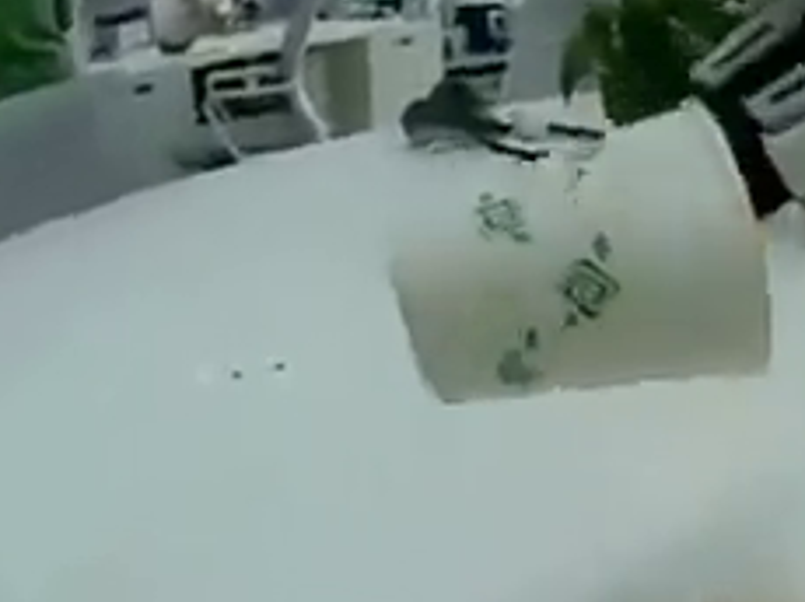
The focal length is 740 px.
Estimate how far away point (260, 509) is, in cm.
42.5
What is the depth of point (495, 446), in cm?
47.4
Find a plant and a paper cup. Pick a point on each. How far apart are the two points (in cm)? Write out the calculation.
Plant: at (642, 40), depth ≈ 71.6 cm
Paper cup: at (610, 260), depth ≈ 16.7 cm
Gap across the image ≈ 38.0 cm
Depth gap = 71.6 - 16.7 = 54.9 cm
Distance = √(gap across the image² + depth gap²) = √(38.0² + 54.9²) = 66.8 cm
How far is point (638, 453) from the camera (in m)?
0.47
